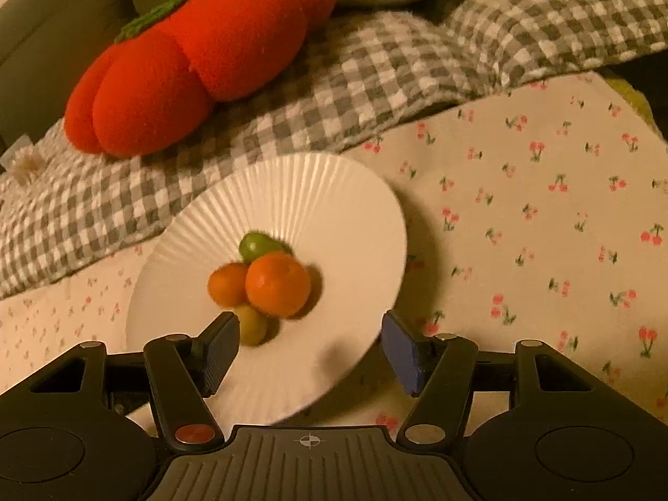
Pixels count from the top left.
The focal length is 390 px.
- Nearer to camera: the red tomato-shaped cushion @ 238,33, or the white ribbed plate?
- The white ribbed plate.
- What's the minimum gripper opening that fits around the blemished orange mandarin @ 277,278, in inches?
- ~1.7 in.
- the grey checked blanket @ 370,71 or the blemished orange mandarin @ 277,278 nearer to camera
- The blemished orange mandarin.
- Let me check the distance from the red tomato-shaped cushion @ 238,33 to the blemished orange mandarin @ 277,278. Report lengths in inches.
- ~8.6 in.
